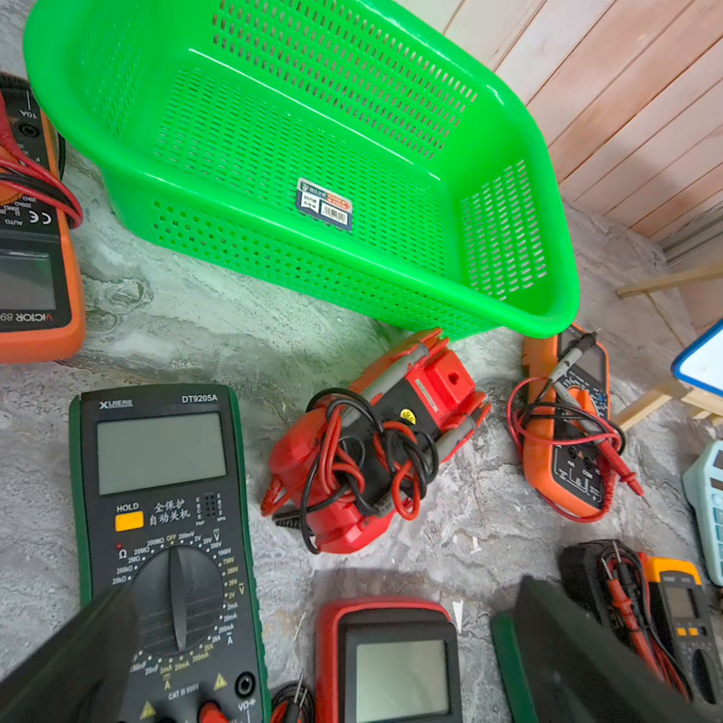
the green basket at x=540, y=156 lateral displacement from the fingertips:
Right: 19.6 centimeters.
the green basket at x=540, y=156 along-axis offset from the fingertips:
34.8 centimeters.
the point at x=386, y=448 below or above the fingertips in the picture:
Above.
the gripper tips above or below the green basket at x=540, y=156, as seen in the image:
Below.
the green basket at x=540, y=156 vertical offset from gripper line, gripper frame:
Up: 8.4 centimeters.
